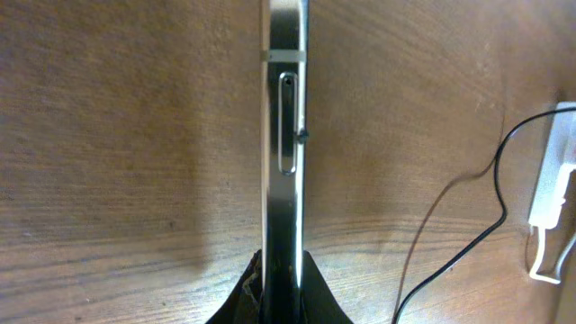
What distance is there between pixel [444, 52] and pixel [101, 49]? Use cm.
Just about 27 centimeters.

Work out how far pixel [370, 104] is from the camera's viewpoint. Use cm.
I'd estimate 22 centimeters.

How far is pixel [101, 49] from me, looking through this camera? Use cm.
The depth is 12 centimeters.

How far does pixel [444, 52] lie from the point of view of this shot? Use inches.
10 inches or so.

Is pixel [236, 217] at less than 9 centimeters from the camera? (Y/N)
N

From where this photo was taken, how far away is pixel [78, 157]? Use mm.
122 millimeters or so.

